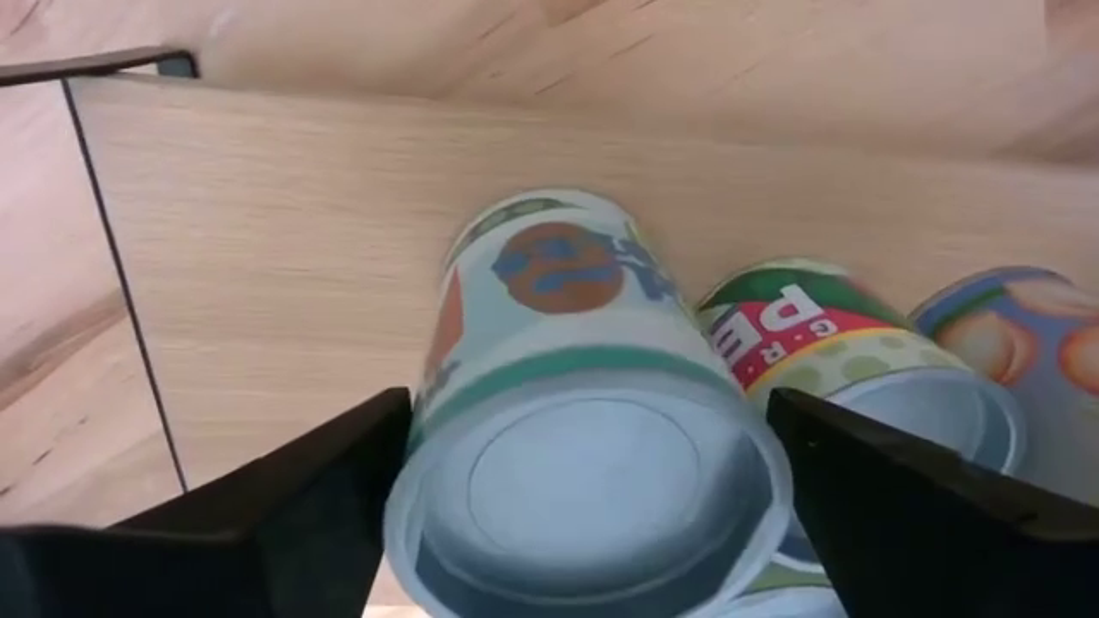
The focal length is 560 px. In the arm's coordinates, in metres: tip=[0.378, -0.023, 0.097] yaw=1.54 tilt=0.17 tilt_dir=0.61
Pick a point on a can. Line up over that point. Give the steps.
Can: pixel (593, 495)
Spot straight below the gripper: (599, 406)
Error right in the picture ≈ -0.004 m
Error up in the picture ≈ -0.005 m
Picture right, in the arm's axes = (cos(yaw), sin(yaw)) = (cos(1.54), sin(1.54)) = (0.031, 1.000)
Picture up, in the arm's axes = (-sin(yaw), cos(yaw)) = (-1.000, 0.031)
Move = error right × picture right + error up × picture up = -0.004 × (0.031, 1.000) + (-0.005) × (-1.000, 0.031) = (0.005, -0.004) m
New position = tip + move = (0.378, -0.023) + (0.005, -0.004) = (0.383, -0.027) m
Length of the move = √(0.005² + (-0.004)²) = 0.006 m
Already lined up (within 0.02 m)? 0.006 < 0.02, so yes
